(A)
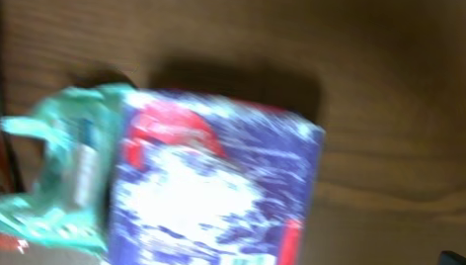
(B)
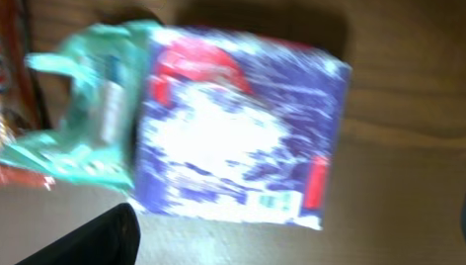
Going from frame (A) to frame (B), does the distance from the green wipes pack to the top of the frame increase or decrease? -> Decrease
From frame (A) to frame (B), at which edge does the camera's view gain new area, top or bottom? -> Bottom
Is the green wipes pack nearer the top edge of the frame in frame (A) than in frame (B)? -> No
